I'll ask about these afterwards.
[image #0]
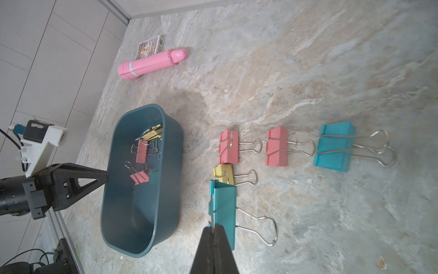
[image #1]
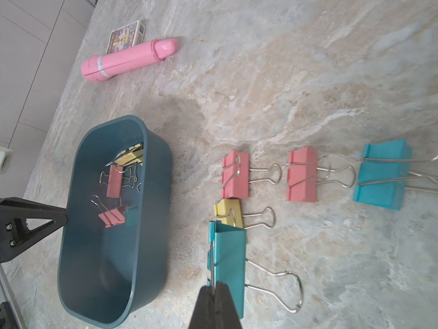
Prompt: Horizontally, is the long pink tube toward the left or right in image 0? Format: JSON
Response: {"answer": "left"}

